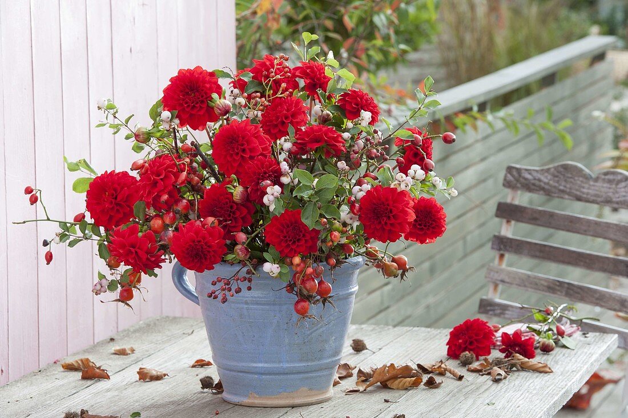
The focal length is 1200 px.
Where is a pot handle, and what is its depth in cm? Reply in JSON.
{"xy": [183, 282], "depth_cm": 165.2}
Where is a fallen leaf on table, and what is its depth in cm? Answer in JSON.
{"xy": [532, 364], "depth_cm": 171.5}
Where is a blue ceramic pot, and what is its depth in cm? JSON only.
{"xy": [274, 337], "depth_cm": 155.4}
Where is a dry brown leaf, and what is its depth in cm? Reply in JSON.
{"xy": [403, 382], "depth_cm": 165.2}
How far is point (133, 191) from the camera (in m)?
1.486
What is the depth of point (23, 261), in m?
1.773
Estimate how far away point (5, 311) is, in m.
1.749
